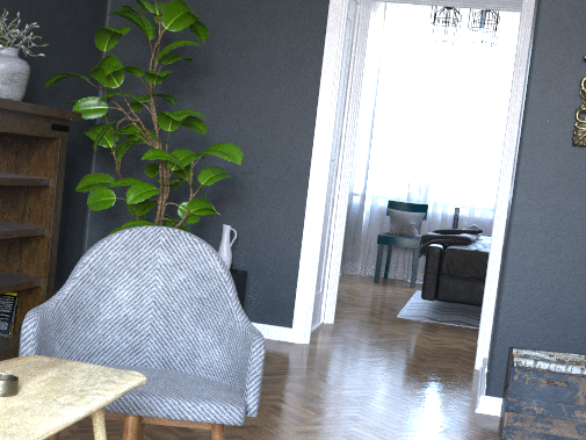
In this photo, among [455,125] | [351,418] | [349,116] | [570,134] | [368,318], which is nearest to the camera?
[351,418]

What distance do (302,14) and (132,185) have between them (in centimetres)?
162

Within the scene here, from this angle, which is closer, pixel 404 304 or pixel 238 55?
pixel 238 55

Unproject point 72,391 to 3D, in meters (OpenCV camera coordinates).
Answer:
(-0.43, 0.34, 1.99)

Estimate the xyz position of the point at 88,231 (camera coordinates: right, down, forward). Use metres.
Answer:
(-1.26, 0.07, 6.32)

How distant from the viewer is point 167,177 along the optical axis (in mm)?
5176

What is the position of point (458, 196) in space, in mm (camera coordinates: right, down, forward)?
(1728, -239, 10798)

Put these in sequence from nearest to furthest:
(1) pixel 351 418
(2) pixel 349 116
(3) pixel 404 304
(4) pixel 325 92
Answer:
(1) pixel 351 418
(4) pixel 325 92
(2) pixel 349 116
(3) pixel 404 304

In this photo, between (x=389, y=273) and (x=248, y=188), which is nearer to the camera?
(x=248, y=188)

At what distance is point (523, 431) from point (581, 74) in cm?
161

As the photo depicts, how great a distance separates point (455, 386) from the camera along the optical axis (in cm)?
530

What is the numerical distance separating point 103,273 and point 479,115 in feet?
25.8

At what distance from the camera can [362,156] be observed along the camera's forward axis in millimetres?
10581

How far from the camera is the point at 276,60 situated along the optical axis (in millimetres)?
6058

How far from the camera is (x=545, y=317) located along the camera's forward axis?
4693 millimetres

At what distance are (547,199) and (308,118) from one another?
1787mm

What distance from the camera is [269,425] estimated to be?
13.3ft

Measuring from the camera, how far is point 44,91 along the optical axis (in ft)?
18.2

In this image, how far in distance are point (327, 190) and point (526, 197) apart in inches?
81.9

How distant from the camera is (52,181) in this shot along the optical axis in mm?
4801

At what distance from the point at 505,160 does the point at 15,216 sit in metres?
2.69

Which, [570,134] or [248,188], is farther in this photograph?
[248,188]

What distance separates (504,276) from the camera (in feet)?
15.5
